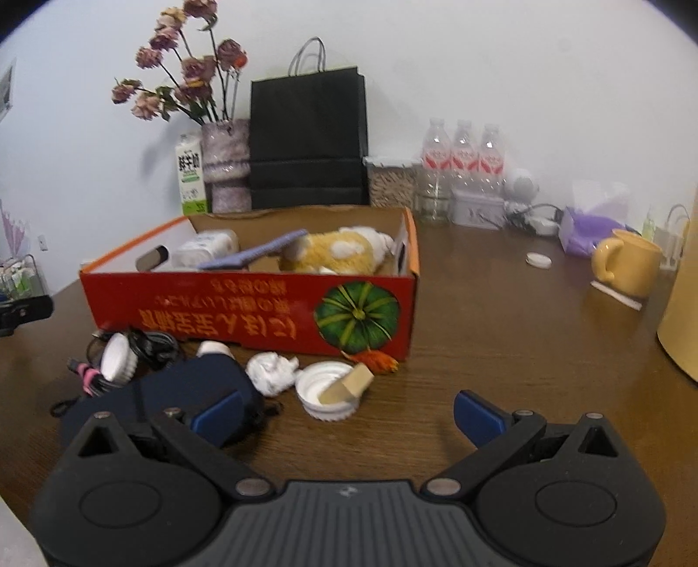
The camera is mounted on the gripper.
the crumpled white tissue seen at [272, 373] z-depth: 8.3 in
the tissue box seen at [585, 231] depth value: 17.8 in
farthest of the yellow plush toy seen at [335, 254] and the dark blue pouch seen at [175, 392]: The yellow plush toy
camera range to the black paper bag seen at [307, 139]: 23.7 in
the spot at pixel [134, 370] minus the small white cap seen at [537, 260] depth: -7.9 in
